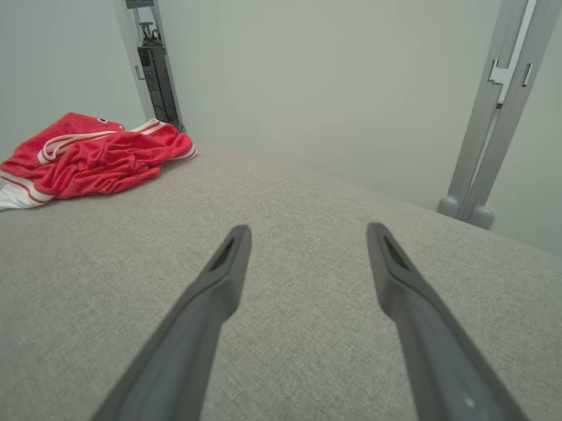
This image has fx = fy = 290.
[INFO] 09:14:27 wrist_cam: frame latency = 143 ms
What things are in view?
There is a crumpled piece of fabric, a grey textured surface, pale walls or panels, metal posts and two gripper fingers.
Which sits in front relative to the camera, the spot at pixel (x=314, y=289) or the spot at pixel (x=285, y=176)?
the spot at pixel (x=314, y=289)
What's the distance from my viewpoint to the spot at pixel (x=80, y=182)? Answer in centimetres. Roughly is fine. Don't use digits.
thirty-six centimetres
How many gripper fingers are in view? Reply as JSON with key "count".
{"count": 2}
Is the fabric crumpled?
Yes, it's crumpled.
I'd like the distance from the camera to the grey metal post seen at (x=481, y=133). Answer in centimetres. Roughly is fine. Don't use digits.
fifty centimetres
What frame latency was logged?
The logged frame latency was 143 ms.
